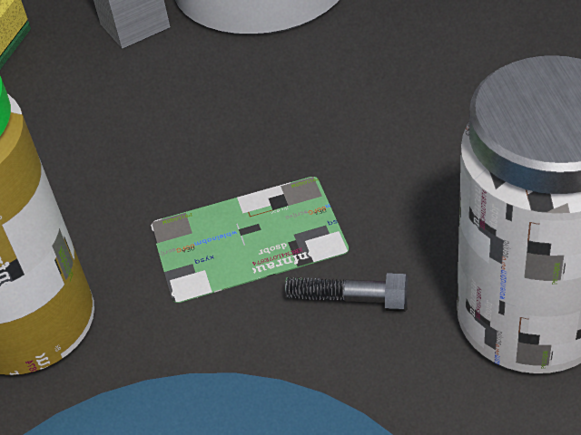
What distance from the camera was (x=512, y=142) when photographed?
0.36 m

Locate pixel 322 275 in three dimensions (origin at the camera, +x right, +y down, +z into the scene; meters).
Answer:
(0.015, 0.027, 0.493)

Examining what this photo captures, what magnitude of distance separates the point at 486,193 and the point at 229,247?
0.17 m

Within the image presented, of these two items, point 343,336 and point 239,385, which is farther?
point 343,336

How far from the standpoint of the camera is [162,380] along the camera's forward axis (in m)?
0.44

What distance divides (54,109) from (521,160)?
31.6 centimetres

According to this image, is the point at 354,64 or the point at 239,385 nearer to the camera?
the point at 239,385

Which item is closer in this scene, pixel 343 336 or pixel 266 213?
pixel 343 336

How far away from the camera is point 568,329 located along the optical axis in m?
0.42

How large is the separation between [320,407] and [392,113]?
0.19 metres

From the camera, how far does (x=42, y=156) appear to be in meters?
0.57

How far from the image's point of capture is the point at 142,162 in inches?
21.88

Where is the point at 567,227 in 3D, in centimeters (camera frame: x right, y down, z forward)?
(9.7, 0.4, 37.1)

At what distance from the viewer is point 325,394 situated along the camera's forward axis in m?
0.43

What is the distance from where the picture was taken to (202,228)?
519 mm

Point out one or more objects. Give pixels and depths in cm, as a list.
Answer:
- jar (546, 210): 36.6 cm
- bolt (353, 290): 47.0 cm
- card (247, 238): 51.2 cm

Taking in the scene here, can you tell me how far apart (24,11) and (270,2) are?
15.0 centimetres

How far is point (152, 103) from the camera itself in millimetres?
587
